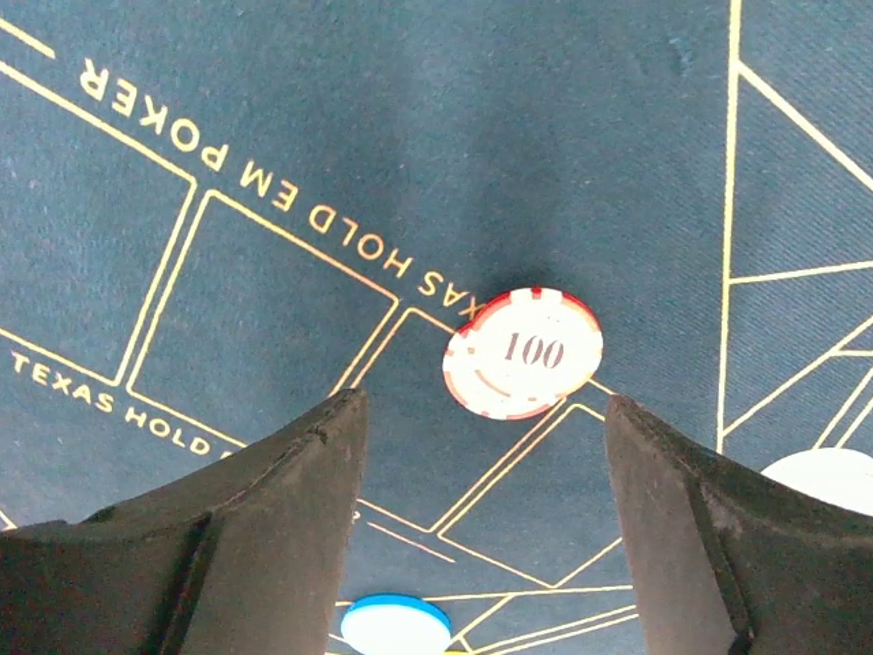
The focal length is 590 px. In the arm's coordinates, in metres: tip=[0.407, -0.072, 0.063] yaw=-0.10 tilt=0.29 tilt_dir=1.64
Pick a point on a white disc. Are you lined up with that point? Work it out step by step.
White disc: pixel (838, 476)
Going straight down, the gripper lands at: (489, 338)
Offset right in the picture ≈ 0.124 m
Offset up in the picture ≈ -0.059 m
Picture right, in the arm's axes = (cos(yaw), sin(yaw)) = (cos(-0.10), sin(-0.10)) = (0.995, -0.100)
Picture up, in the arm's axes = (-sin(yaw), cos(yaw)) = (0.100, 0.995)
Move = offset right × picture right + offset up × picture up = 0.124 × (0.995, -0.100) + (-0.059) × (0.100, 0.995) = (0.117, -0.071) m
Goal = tip + move = (0.407, -0.072) + (0.117, -0.071) = (0.524, -0.143) m
Distance to move = √(0.117² + (-0.071)²) = 0.137 m
Lined up (within 0.02 m)? 0.137 ≥ 0.02, so no
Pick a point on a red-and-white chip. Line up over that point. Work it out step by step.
Red-and-white chip: pixel (534, 333)
Going straight down, the gripper lands at: (489, 338)
Offset right in the picture ≈ 0.013 m
Offset up in the picture ≈ 0.001 m
Picture right, in the arm's axes = (cos(yaw), sin(yaw)) = (cos(-0.10), sin(-0.10)) = (0.995, -0.100)
Picture up, in the arm's axes = (-sin(yaw), cos(yaw)) = (0.100, 0.995)
Move = offset right × picture right + offset up × picture up = 0.013 × (0.995, -0.100) + 0.001 × (0.100, 0.995) = (0.013, 0.000) m
Goal = tip + move = (0.407, -0.072) + (0.013, 0.000) = (0.420, -0.072) m
Distance to move = √(0.013² + 0.000²) = 0.013 m
Lined up before the move (within 0.02 m)? 0.013 < 0.02, so yes
